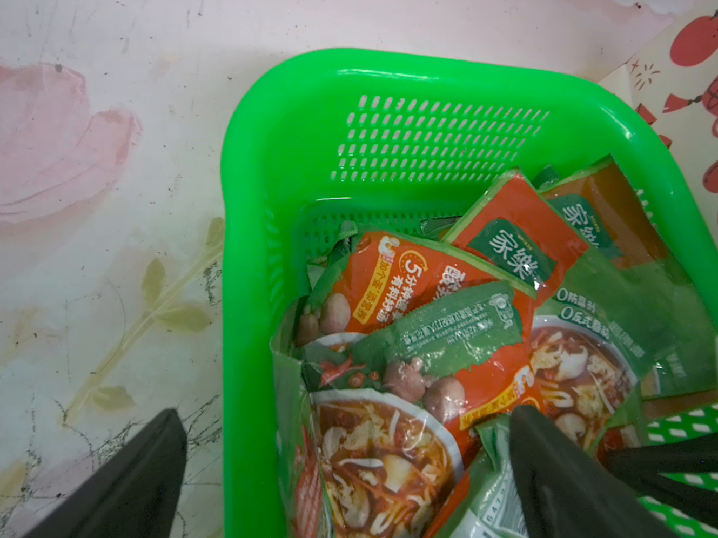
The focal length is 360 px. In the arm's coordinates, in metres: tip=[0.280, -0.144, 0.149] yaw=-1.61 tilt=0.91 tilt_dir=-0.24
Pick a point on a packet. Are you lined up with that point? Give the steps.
Packet: pixel (594, 199)
Where the gripper would land if it went straight down: (289, 409)
Offset right in the image ≈ 0.174 m
Offset up in the image ≈ 0.112 m
Image right, in the arm's axes = (cos(yaw), sin(yaw)) = (cos(-1.61), sin(-1.61)) = (-0.039, -0.999)
Image up, in the arm's axes = (-sin(yaw), cos(yaw)) = (0.999, -0.039)
Move = offset right * image right + offset up * image up = 0.174 * (-0.039, -0.999) + 0.112 * (0.999, -0.039) = (0.105, -0.178) m
New position = tip + move = (0.280, -0.144) + (0.105, -0.178) = (0.385, -0.322) m
Length of the move = sqrt(0.105^2 + (-0.178)^2) = 0.207 m
Lined up (within 0.02 m)? 0.207 >= 0.02, so no
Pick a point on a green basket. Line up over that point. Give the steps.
Green basket: pixel (381, 139)
Where the gripper would land if it went straight down: (289, 409)
Offset right in the image ≈ 0.039 m
Offset up in the image ≈ 0.142 m
Image right, in the arm's axes = (cos(yaw), sin(yaw)) = (cos(-1.61), sin(-1.61)) = (-0.039, -0.999)
Image up, in the arm's axes = (-sin(yaw), cos(yaw)) = (0.999, -0.039)
Move = offset right * image right + offset up * image up = 0.039 * (-0.039, -0.999) + 0.142 * (0.999, -0.039) = (0.140, -0.044) m
New position = tip + move = (0.280, -0.144) + (0.140, -0.044) = (0.420, -0.188) m
Length of the move = sqrt(0.140^2 + (-0.044)^2) = 0.147 m
Lined up already (within 0.02 m)? 0.147 >= 0.02, so no
